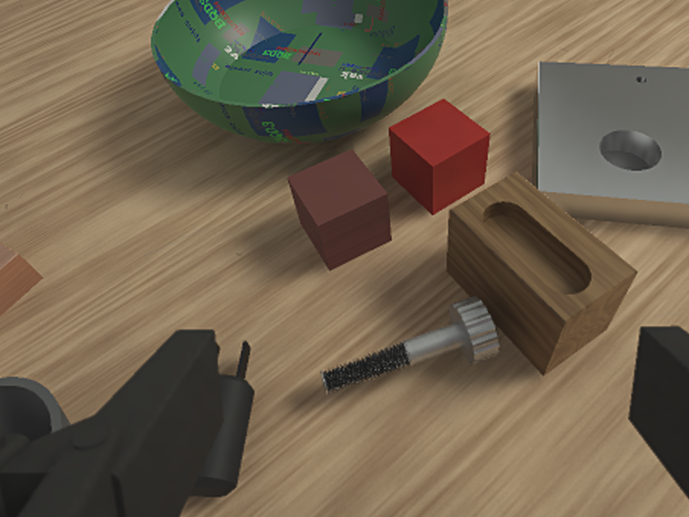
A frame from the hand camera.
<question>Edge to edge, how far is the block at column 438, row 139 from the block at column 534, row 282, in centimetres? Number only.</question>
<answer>2.9</answer>
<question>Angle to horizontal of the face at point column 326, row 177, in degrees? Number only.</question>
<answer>0</answer>
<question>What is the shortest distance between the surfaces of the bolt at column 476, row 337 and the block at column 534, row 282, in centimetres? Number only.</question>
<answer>0.6</answer>
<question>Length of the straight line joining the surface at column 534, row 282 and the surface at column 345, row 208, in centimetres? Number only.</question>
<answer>8.3</answer>
